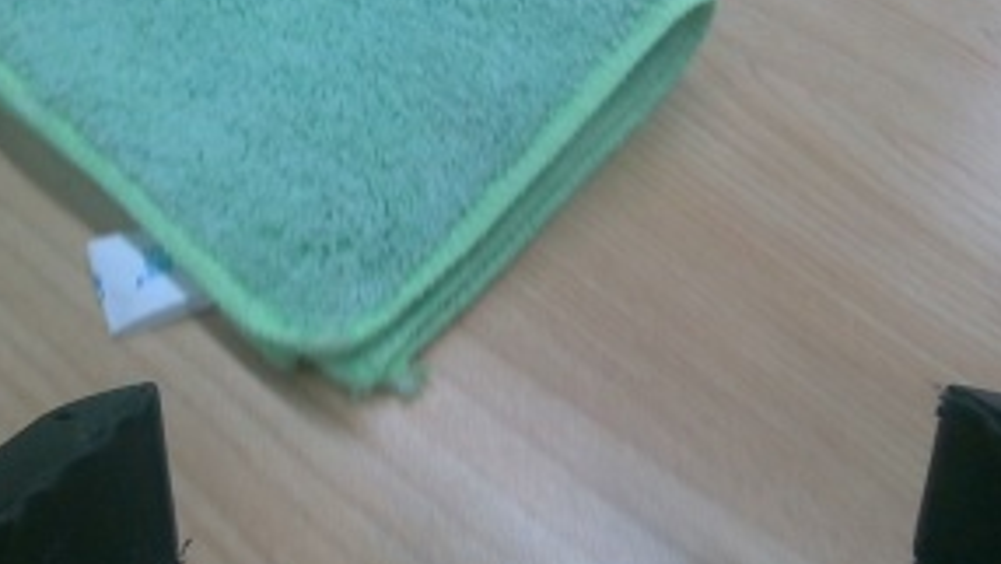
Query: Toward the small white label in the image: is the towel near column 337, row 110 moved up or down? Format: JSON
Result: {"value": "down"}
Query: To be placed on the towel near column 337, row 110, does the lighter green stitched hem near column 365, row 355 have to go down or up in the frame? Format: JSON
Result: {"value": "up"}
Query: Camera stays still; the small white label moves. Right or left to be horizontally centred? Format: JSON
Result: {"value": "right"}
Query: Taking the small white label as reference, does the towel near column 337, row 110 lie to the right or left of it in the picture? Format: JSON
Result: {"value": "right"}
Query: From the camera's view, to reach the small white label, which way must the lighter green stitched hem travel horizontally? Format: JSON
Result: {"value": "left"}
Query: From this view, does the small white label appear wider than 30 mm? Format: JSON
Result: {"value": false}
